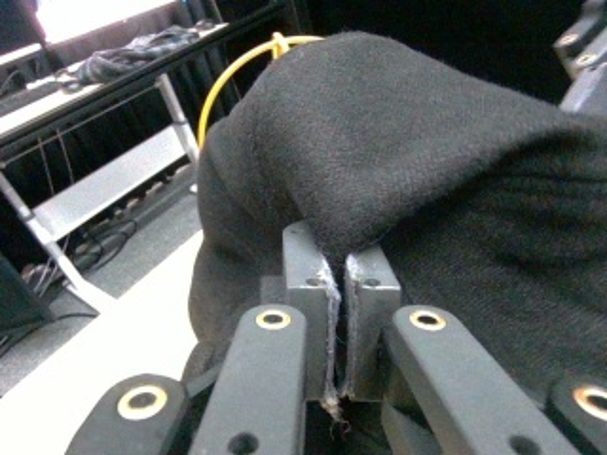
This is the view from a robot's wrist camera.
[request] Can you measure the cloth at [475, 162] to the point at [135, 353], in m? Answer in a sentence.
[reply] It's about 0.436 meters.
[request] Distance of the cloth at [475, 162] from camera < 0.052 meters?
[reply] No.
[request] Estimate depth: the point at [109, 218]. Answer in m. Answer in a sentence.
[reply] The depth is 2.068 meters.
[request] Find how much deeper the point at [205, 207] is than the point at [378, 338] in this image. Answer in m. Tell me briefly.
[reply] Looks like 0.087 meters.
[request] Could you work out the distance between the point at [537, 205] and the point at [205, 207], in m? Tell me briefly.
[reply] approx 0.120 meters
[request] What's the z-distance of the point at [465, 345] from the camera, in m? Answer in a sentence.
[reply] It's roughly 0.067 meters from the lens.
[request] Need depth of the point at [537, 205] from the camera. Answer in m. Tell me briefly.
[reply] Depth: 0.095 meters.
